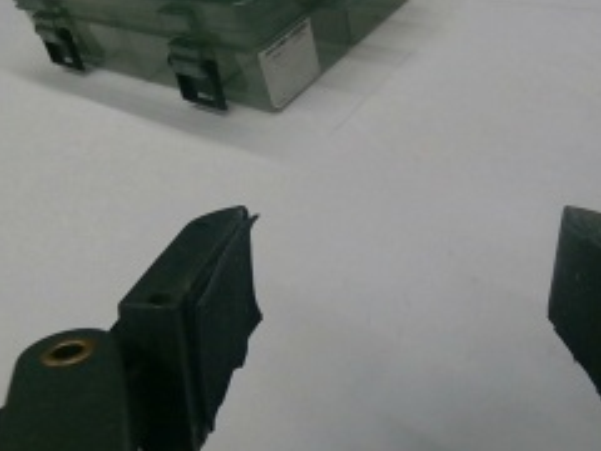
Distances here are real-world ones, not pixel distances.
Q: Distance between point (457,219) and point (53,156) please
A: 19.4 cm
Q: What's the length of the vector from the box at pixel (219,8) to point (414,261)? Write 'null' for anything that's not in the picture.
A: 13.0 cm
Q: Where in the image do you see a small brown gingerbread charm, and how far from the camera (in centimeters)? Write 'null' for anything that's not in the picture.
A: null
